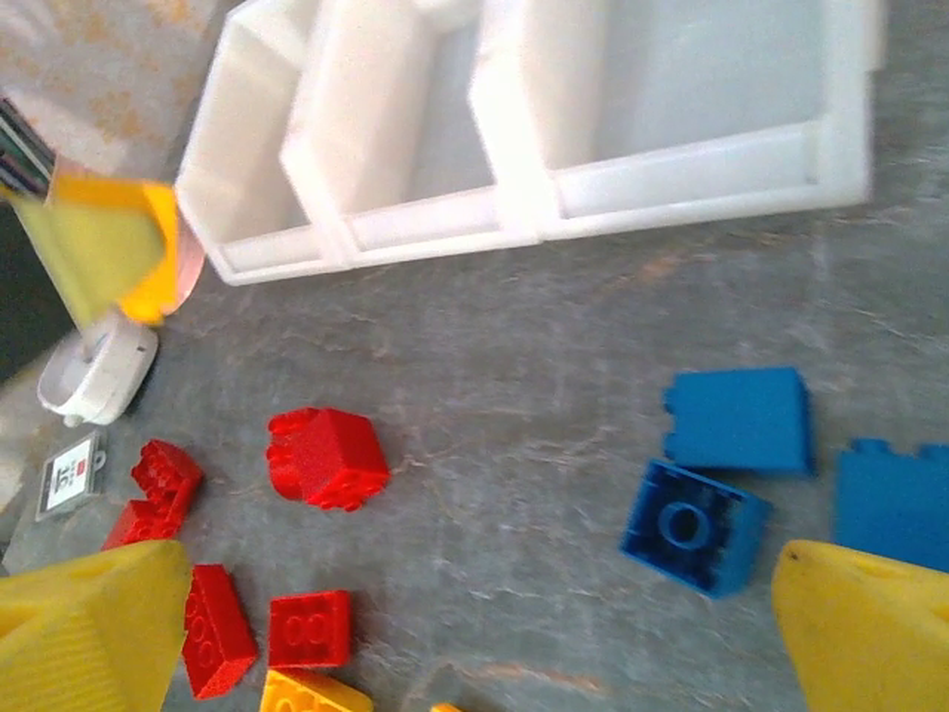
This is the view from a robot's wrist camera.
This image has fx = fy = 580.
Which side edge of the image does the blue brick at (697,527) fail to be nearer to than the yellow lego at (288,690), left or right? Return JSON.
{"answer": "left"}

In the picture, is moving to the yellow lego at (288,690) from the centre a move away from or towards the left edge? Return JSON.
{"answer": "towards"}

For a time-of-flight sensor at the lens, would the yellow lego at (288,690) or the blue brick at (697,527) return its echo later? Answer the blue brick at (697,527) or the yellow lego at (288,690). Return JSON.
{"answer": "the yellow lego"}

